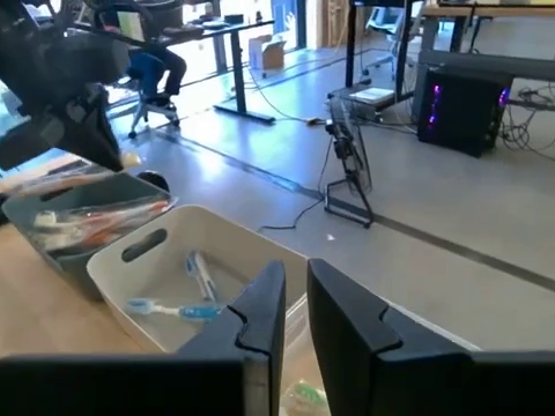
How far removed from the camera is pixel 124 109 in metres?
3.389

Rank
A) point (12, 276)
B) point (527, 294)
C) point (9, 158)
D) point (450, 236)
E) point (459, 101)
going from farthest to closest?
point (459, 101) > point (450, 236) > point (527, 294) > point (12, 276) > point (9, 158)

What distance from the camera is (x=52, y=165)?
69.7 cm

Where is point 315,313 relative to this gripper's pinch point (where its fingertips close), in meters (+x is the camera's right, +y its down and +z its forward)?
(0.002, 0.008, -0.018)

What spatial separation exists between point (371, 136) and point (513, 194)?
105.8 cm

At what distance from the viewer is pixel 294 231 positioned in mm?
1900

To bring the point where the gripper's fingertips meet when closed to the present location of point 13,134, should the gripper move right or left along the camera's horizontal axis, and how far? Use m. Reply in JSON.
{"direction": "left", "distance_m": 0.211}

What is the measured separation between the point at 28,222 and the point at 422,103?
2.671 m

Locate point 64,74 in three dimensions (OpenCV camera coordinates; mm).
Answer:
(-188, -118, 320)

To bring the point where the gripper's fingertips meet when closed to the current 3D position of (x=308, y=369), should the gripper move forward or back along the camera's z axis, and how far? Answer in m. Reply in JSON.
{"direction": "forward", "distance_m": 0.209}

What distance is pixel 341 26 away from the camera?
201.82 inches

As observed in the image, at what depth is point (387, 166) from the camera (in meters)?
2.436

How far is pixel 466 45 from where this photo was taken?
3.135 m

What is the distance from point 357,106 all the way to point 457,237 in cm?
160.1

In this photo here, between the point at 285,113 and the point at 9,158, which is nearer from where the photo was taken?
the point at 9,158

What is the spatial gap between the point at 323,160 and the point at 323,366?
249.1cm

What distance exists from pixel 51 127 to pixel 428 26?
3151mm

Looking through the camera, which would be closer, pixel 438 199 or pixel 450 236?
pixel 450 236

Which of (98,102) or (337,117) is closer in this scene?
(98,102)

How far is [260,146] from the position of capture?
278.5cm

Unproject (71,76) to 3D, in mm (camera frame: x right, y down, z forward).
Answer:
(-183, -116, 322)

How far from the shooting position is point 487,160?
2447 mm

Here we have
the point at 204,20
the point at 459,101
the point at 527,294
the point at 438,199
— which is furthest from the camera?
the point at 204,20

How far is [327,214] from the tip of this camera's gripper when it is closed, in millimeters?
1919

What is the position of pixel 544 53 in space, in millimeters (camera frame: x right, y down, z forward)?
(1985, -1152, 2823)

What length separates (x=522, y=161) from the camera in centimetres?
242.5

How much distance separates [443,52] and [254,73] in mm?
2397
